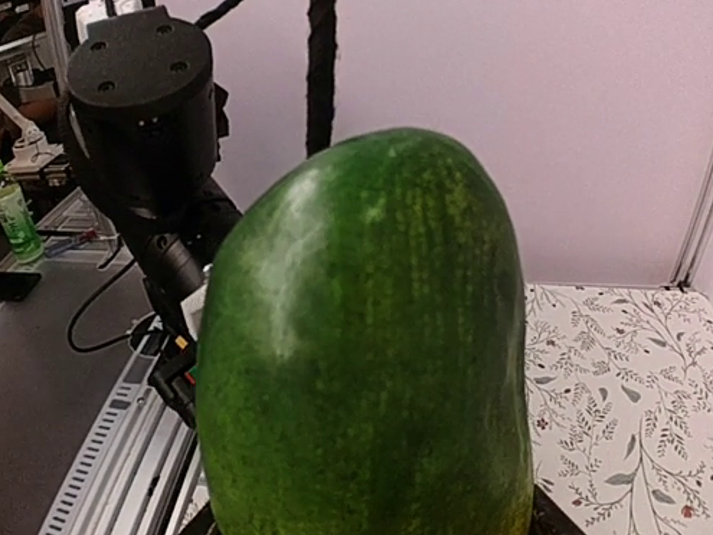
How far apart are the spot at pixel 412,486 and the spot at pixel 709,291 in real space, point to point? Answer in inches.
32.8 in
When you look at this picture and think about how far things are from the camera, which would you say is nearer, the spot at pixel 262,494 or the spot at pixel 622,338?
the spot at pixel 262,494
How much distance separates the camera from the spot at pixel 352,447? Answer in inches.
2.4 in
